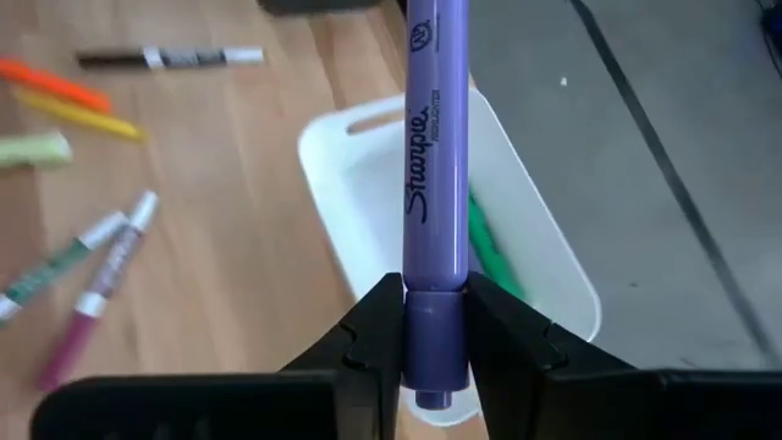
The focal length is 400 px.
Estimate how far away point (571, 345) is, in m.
0.07
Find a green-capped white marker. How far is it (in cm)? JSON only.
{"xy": [39, 276], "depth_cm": 25.3}
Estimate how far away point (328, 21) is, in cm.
37.5
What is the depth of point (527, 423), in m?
0.06
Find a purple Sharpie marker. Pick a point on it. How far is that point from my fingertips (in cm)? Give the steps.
Where the fingertips would meet: pixel (436, 288), depth: about 10.9 cm
Purple Sharpie marker: pixel (435, 121), depth: about 10.3 cm
Forward = object depth - fingertip depth = 10.3 - 10.9 = -0.6 cm
Right of the fingertips: about -0.1 cm
Down from the fingertips: about -4.4 cm
Distance = sqrt(forward^2 + right^2 + down^2) = sqrt((-0.6)^2 + (-0.1)^2 + (-4.4)^2) = 4.4 cm
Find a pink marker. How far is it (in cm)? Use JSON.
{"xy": [93, 300], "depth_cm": 25.4}
